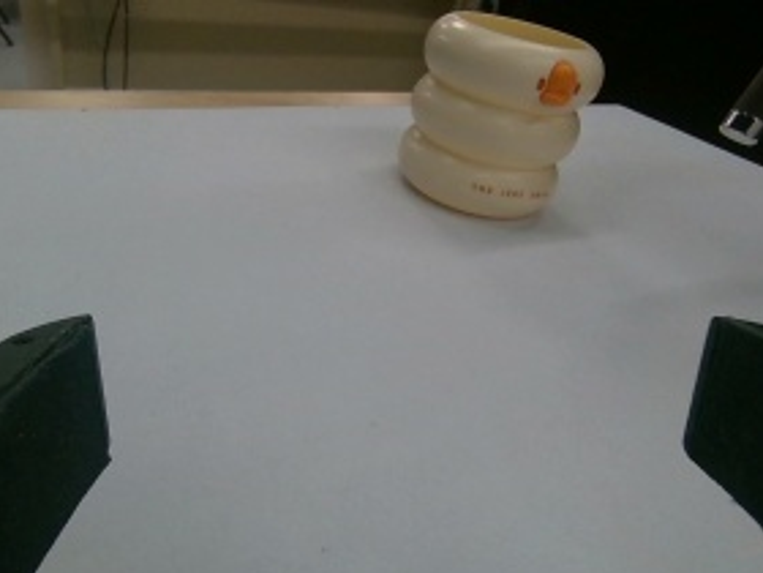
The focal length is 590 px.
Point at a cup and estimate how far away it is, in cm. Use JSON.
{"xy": [502, 115], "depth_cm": 32.1}
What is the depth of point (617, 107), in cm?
65.4
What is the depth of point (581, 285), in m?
0.309
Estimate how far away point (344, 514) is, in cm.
17.1
